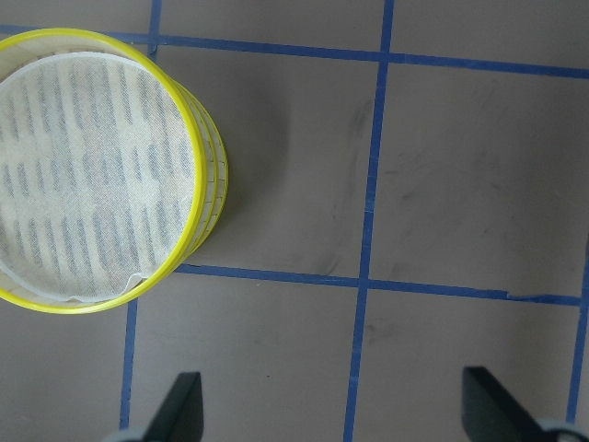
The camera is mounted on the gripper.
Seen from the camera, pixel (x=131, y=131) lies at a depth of 356 millimeters.
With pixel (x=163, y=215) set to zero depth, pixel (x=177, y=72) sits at 80 millimeters.
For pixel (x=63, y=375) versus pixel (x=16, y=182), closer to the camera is pixel (x=16, y=182).
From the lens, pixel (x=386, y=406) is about 454 millimeters away.
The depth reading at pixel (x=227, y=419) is 457 millimeters.
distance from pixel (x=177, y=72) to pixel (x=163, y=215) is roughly 170 millimeters
